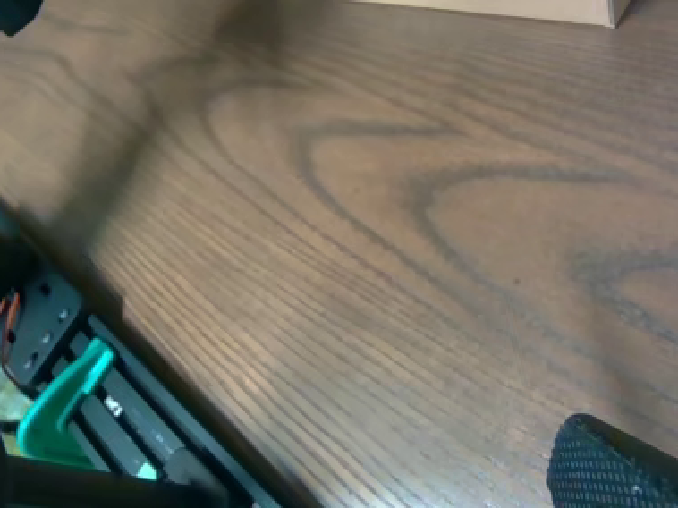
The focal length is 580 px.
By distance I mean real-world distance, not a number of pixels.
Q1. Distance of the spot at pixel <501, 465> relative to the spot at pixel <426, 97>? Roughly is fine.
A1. 20cm.

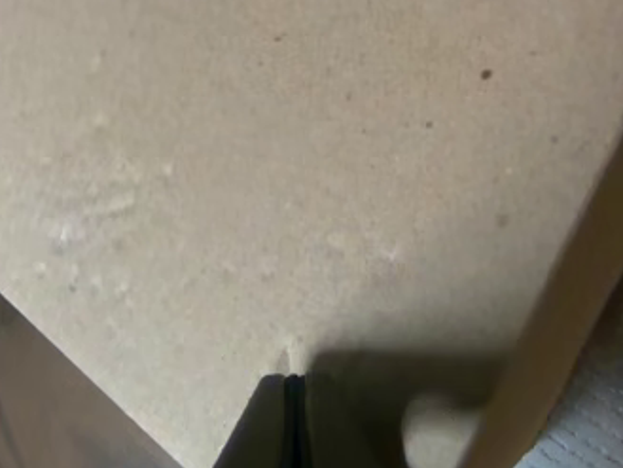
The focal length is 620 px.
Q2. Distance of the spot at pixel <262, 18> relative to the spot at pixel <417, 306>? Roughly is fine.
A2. 6cm.

